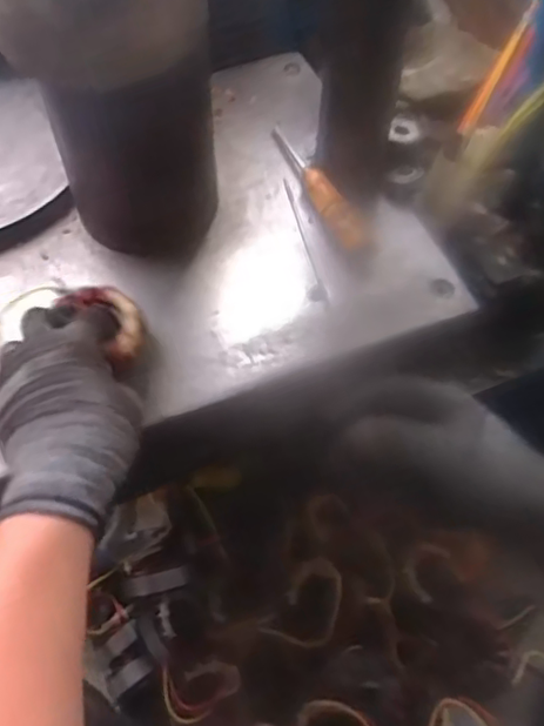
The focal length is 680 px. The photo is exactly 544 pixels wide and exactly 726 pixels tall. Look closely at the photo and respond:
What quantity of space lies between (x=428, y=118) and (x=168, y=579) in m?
0.61

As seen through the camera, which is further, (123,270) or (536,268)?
(536,268)

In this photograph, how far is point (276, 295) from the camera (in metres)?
0.59

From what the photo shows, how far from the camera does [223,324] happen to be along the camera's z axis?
0.56m

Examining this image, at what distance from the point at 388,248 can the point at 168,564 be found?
46.7 cm

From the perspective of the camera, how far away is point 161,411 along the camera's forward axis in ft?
1.70

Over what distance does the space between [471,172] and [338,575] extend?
17.44 inches

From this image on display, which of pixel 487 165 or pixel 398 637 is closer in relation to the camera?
pixel 487 165

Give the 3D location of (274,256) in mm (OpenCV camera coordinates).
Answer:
(2, -96, 608)

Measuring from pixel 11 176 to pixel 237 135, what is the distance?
0.22 metres

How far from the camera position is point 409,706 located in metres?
0.75

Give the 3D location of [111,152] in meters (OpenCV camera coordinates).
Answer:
(-0.125, -0.164, 0.517)

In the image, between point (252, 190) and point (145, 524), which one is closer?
point (252, 190)

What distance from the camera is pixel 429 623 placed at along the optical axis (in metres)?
0.80

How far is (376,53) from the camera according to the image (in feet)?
1.72

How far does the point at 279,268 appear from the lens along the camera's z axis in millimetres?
604

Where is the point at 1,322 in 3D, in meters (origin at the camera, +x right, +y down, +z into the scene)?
(-0.218, -0.033, 0.536)

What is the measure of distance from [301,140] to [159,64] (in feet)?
0.82

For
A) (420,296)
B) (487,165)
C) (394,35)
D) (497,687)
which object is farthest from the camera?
(497,687)

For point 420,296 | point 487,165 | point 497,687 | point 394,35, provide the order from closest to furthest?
point 394,35 < point 420,296 < point 487,165 < point 497,687

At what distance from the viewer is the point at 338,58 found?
53.1 cm

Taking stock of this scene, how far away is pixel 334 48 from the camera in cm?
53.0

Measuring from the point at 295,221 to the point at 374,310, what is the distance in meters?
0.11
